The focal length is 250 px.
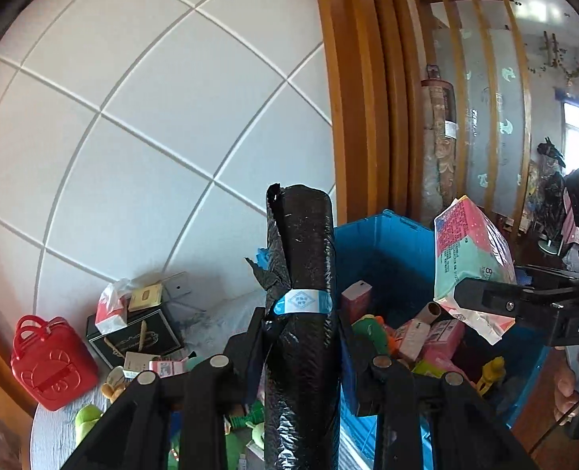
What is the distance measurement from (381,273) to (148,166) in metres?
0.774

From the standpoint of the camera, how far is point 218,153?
695 mm

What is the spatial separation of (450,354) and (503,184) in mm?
1241

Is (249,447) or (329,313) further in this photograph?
(249,447)

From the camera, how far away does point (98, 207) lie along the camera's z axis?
1.777ft

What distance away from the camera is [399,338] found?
0.448m

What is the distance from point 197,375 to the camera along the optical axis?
0.062 meters

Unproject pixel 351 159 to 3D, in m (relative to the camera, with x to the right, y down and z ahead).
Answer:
(0.215, -0.270, 0.825)

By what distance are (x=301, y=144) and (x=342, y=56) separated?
363 mm

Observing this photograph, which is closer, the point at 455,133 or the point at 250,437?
the point at 250,437

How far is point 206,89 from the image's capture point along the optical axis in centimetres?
60.2

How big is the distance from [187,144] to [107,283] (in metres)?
0.496

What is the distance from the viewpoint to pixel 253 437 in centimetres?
37.2

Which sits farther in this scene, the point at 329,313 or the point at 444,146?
the point at 444,146

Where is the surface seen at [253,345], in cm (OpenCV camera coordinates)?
(-1.4, 4.0, 8.2)

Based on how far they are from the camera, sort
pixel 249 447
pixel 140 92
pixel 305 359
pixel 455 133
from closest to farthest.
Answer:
pixel 305 359 < pixel 249 447 < pixel 140 92 < pixel 455 133

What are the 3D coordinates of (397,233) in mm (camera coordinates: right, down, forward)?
(307, -7, 651)

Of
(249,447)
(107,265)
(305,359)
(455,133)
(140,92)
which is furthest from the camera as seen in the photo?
(455,133)

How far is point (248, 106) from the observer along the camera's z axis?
0.689 m

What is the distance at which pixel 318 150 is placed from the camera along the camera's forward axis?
0.877 meters

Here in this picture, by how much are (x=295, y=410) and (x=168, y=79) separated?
30.30 inches

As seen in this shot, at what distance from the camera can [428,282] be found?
571 millimetres

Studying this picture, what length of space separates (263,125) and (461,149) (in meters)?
1.163
